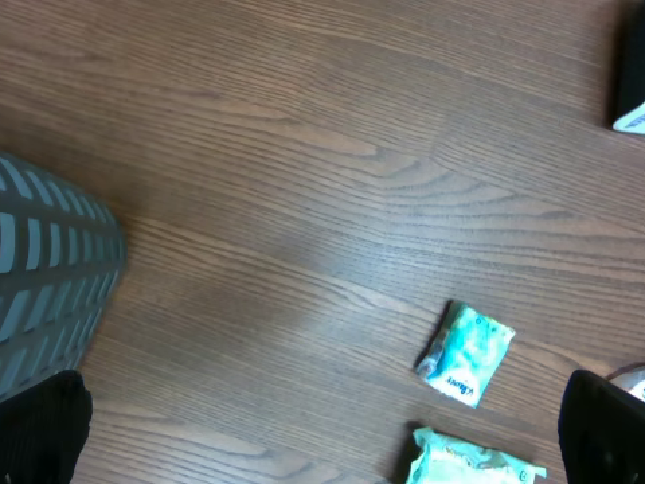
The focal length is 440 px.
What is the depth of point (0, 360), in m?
0.209
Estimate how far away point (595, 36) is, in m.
0.394
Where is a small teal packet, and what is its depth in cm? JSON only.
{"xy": [462, 360], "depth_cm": 35.4}
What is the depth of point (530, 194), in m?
0.390
